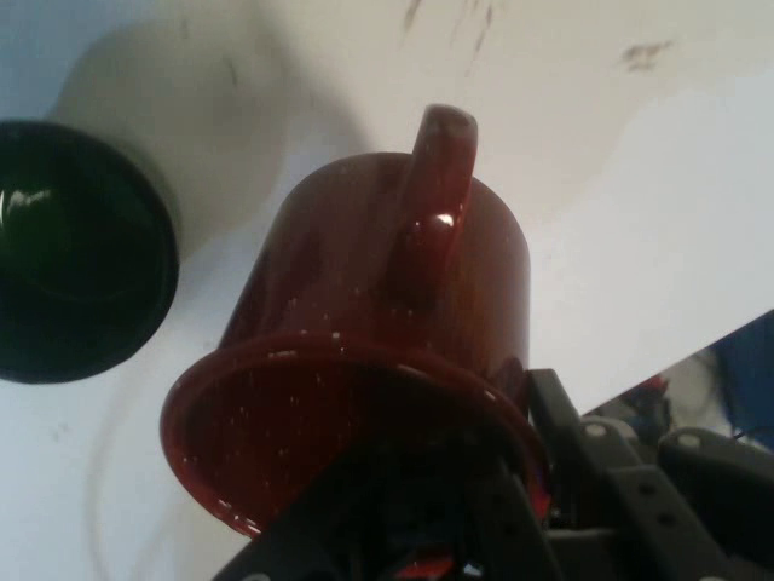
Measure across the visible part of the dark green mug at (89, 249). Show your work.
True size ~ 8.5 cm
Opposite edges: (89, 137), (89, 377)
Apparent size = 377 - 137 = 240 px
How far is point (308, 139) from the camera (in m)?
0.326
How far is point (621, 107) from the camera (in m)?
0.349
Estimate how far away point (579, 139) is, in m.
0.349
